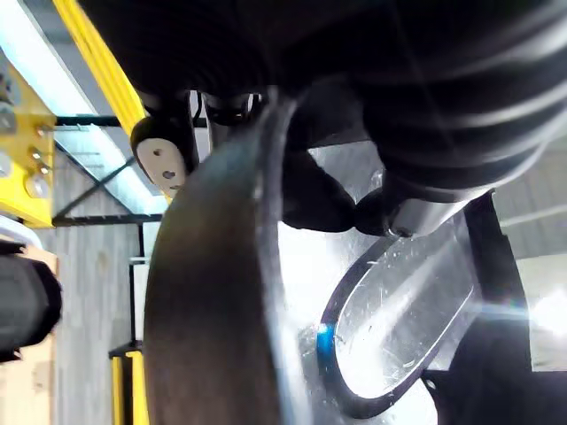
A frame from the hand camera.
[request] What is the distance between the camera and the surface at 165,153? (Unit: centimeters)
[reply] 9.9 cm.
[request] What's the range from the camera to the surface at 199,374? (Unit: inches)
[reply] About 2.2 in from the camera.
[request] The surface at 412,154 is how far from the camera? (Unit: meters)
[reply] 0.064 m, roughly.
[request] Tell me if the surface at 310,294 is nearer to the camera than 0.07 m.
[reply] No
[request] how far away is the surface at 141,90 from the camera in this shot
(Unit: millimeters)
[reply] It's 77 mm away.
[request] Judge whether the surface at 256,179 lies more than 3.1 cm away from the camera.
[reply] Yes
